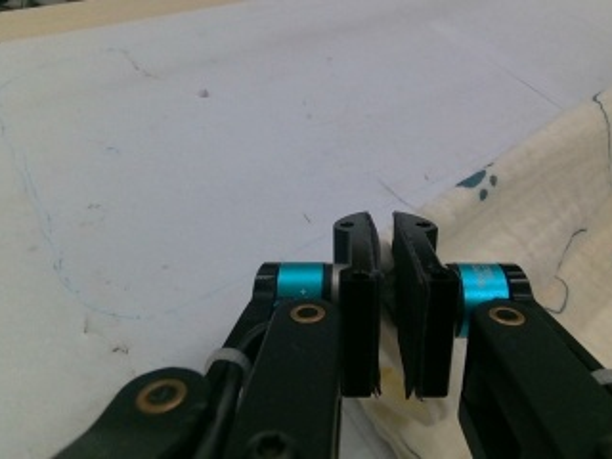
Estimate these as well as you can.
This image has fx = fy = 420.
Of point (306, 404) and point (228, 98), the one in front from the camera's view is point (306, 404).
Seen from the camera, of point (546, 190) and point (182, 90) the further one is point (182, 90).
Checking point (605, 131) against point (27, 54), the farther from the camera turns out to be point (27, 54).
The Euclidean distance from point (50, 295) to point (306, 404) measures 13.4 cm.
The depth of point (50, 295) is 15.2 cm.
